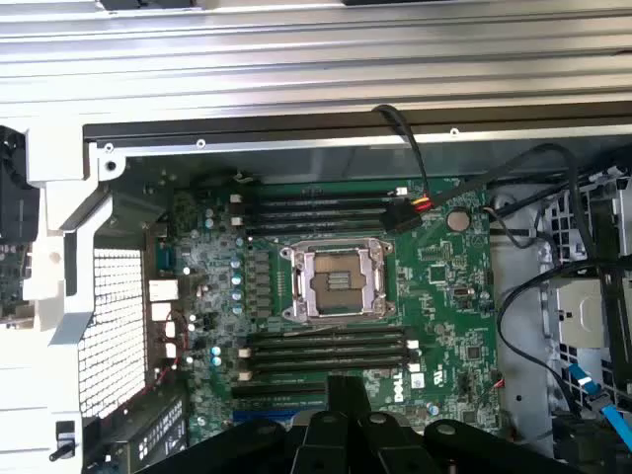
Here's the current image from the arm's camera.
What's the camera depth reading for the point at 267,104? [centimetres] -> 38.2
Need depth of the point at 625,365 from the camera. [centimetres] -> 28.3
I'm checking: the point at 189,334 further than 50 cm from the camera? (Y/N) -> N.
